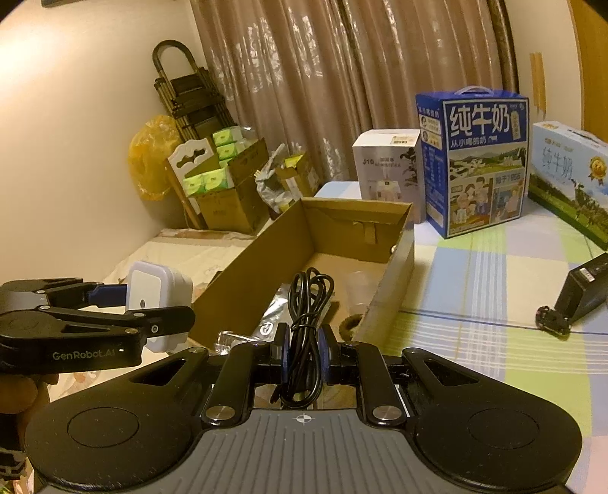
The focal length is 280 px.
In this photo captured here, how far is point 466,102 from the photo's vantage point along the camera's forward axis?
36.3 centimetres

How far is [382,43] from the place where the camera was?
113.0 cm

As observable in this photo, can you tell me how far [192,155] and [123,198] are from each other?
496 millimetres

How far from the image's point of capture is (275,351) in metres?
0.098

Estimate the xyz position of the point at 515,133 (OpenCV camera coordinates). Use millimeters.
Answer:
(405, -250, 392)

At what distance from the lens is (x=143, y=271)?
191mm

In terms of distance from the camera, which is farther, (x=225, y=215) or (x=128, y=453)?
(x=225, y=215)

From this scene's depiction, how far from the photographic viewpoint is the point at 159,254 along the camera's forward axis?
1.408m

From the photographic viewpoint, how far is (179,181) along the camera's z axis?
4.474 ft

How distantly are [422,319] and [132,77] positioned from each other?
6.370ft

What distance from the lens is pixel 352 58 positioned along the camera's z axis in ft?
3.958

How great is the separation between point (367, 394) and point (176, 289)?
0.159m

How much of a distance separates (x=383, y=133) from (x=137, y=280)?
1.865ft

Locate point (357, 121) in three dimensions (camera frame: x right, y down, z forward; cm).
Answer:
(29.5, -80.7, 146.1)

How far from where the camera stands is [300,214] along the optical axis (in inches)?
20.83

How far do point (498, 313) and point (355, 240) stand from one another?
0.285m

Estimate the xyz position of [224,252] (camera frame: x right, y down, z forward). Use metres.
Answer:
(-0.365, -0.045, 1.238)

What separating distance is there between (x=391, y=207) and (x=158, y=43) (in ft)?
6.539

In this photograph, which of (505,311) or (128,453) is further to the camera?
(505,311)

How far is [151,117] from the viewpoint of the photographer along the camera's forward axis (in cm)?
142.9

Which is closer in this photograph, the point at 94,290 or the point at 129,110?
the point at 94,290

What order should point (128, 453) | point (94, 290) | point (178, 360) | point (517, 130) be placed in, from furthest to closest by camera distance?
1. point (517, 130)
2. point (94, 290)
3. point (178, 360)
4. point (128, 453)

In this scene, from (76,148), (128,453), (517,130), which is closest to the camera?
(128,453)
